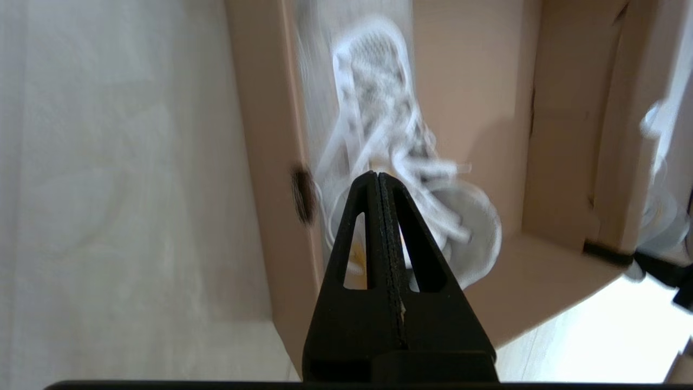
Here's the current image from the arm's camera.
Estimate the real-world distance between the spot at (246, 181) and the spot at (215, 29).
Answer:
about 0.106 meters
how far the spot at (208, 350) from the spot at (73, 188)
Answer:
about 0.167 meters
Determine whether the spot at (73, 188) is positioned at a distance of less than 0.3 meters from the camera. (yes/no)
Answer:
yes
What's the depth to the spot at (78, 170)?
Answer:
about 0.220 meters
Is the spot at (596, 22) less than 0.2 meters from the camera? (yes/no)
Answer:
no
